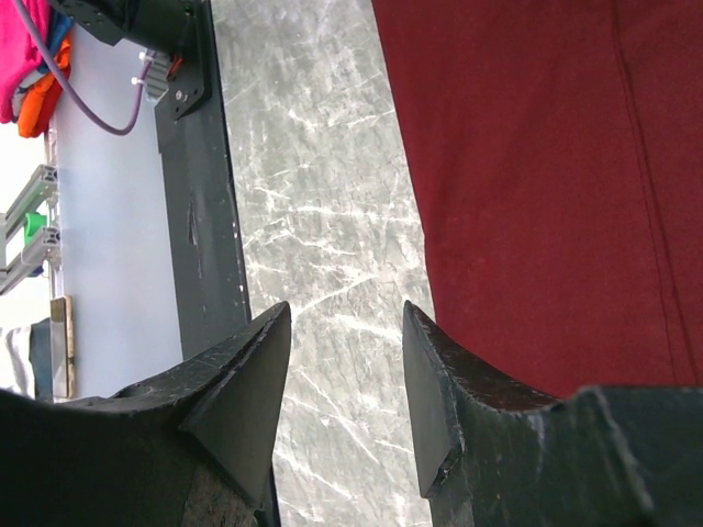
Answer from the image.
Robot self-check: advance 70 mm in gripper direction; still short of the red cloth at (550,114)?
yes
teleop check: sideways distance from claw to the red cloth at (550,114)? A rough figure will do. Answer in a sentence.
It comes to 108 mm right.
